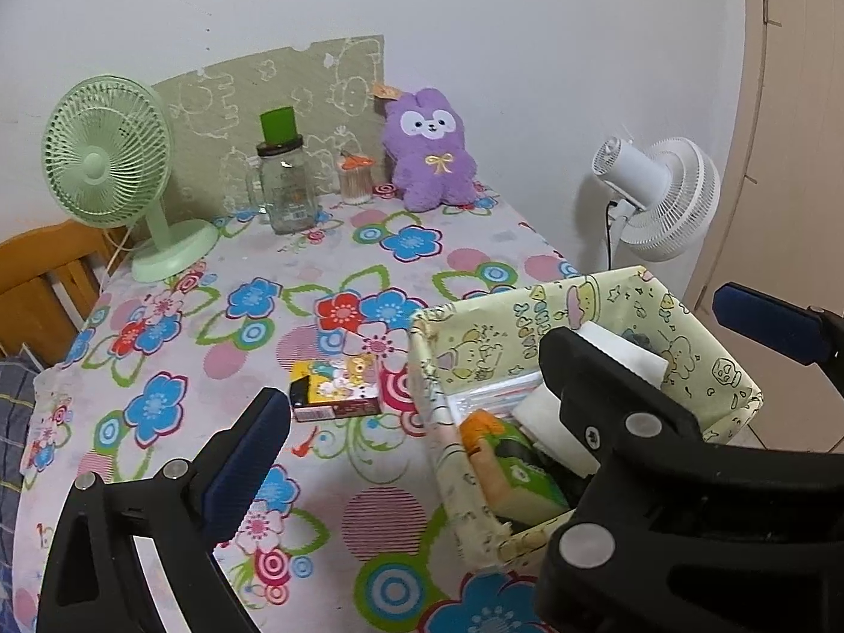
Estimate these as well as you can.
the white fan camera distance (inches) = 25
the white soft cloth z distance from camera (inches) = 8
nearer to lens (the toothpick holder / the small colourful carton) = small colourful carton
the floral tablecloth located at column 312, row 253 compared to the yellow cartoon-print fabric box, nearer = yellow cartoon-print fabric box
